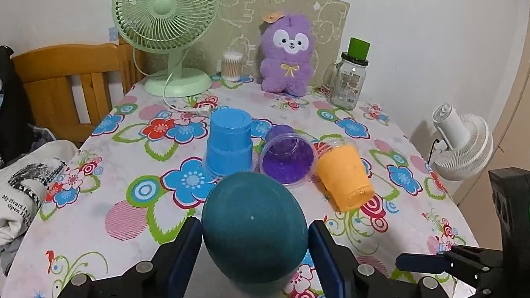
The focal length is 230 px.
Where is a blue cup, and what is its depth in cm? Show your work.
Position in the image: (228, 144)
Opposite edges: (207, 141), (251, 141)
Size in the image = 251 - 207 = 44 px
Real size ~ 5.7 cm
Distance from the camera = focal length * real size / size in the image = 230 * 5.7 / 44 = 29.8 cm
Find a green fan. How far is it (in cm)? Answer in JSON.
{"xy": [167, 0], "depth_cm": 32.7}
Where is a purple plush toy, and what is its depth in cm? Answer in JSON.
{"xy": [287, 43], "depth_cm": 52.0}
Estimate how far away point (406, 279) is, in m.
0.216
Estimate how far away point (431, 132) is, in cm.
78.8
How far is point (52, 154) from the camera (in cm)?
44.8
